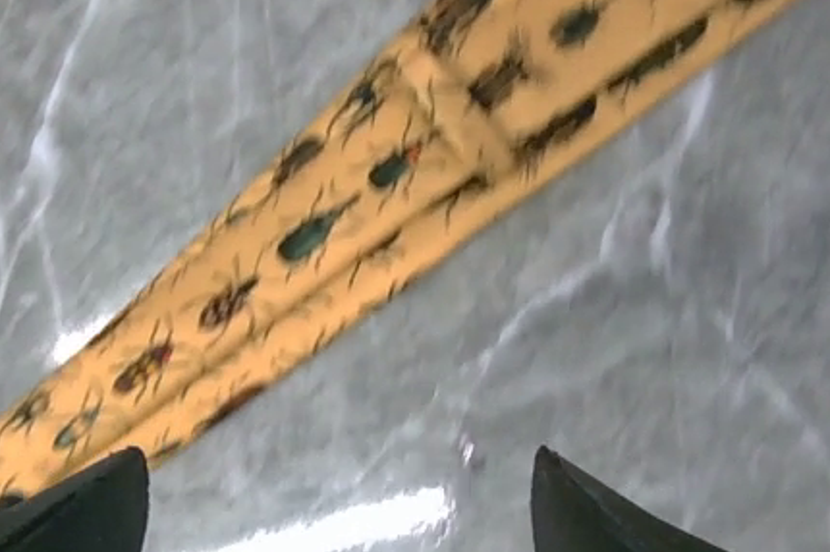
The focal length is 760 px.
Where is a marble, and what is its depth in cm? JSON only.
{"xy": [722, 313], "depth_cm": 23.3}
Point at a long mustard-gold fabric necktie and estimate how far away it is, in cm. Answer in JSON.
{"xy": [581, 18], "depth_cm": 22.0}
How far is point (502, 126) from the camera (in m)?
0.23
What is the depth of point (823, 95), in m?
0.21
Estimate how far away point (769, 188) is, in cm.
22.2
